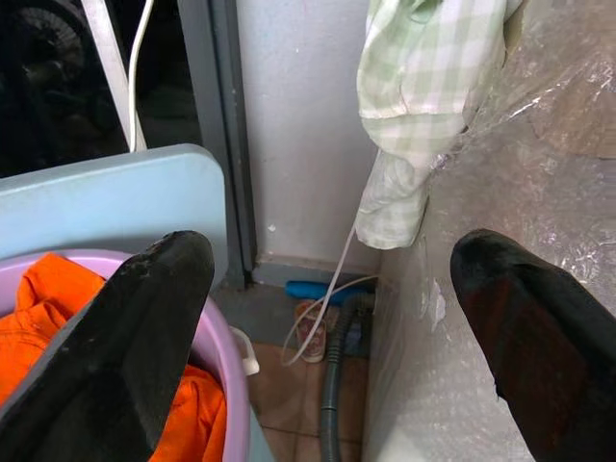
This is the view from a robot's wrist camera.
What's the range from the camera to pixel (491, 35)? 20.6 cm
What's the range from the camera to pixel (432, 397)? 30.4 cm
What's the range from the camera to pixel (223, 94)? 71.8 cm
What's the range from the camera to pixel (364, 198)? 42.1 cm
